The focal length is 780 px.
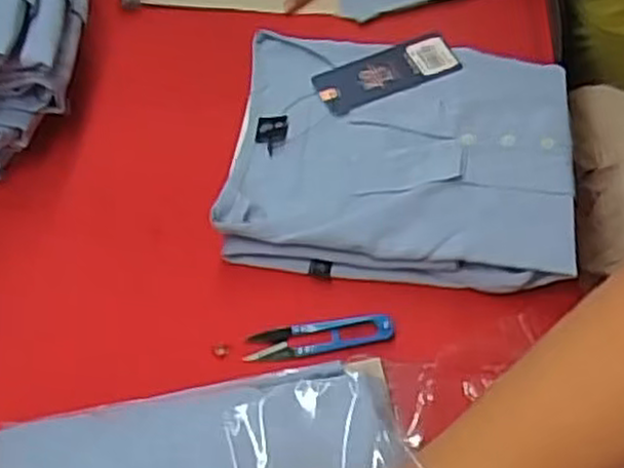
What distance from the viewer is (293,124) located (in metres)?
0.62

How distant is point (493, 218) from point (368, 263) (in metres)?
0.10

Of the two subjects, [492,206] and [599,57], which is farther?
[599,57]

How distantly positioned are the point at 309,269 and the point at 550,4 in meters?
0.42

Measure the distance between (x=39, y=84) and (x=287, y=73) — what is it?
7.85 inches

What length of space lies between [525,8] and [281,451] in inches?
20.72

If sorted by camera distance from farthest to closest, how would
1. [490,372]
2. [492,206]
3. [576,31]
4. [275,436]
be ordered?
[576,31] → [492,206] → [490,372] → [275,436]

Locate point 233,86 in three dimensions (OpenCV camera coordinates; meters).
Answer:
(-0.066, -0.124, 0.650)

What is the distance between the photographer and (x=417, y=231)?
560mm

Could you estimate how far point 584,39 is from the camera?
1.02 metres

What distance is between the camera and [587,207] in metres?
0.84

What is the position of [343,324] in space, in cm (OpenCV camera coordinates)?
(2.2, 6.4, 54.8)

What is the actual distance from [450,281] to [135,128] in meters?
0.28

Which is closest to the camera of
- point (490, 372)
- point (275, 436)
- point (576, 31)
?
point (275, 436)

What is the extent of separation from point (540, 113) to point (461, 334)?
202mm

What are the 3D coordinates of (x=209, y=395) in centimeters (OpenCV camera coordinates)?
(-6.6, 10.5, 50.2)

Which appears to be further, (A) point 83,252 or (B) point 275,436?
(A) point 83,252

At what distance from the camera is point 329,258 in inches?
22.20

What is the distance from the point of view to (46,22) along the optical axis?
0.56 meters

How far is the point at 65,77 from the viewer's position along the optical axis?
0.58m

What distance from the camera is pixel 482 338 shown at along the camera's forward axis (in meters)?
0.52

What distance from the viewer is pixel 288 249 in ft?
1.85

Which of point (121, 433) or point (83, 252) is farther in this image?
point (83, 252)
